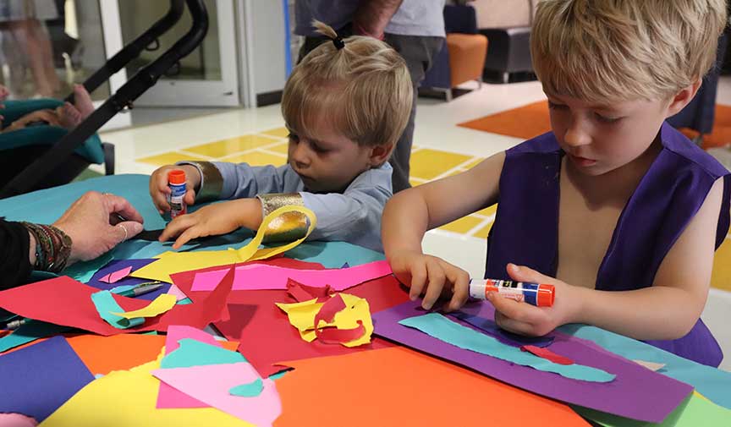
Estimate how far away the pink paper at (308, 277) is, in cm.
78.2
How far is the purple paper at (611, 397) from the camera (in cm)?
56.2
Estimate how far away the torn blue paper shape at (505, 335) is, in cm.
64.8
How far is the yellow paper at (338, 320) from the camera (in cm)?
67.1
